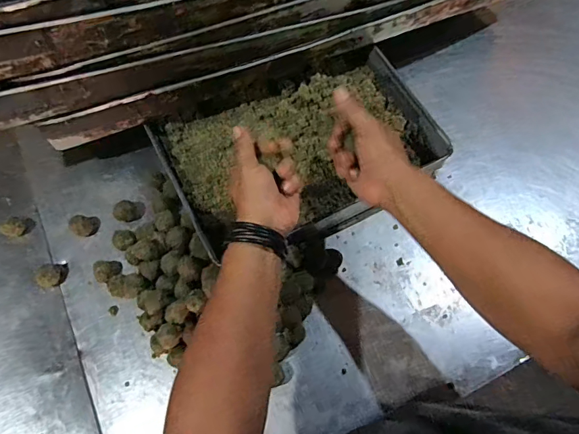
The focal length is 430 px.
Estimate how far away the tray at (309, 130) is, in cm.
63.1
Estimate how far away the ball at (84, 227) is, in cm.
62.4
